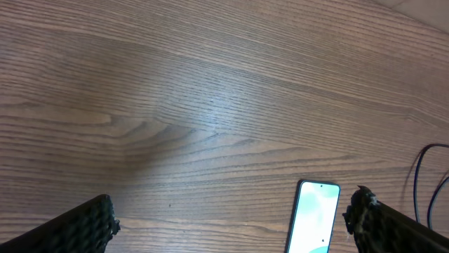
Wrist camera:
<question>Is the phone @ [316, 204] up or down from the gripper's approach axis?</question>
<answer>Down.</answer>
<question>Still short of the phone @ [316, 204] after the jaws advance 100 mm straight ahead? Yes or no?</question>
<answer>Yes.</answer>
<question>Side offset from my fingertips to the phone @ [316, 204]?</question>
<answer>142 mm right.</answer>
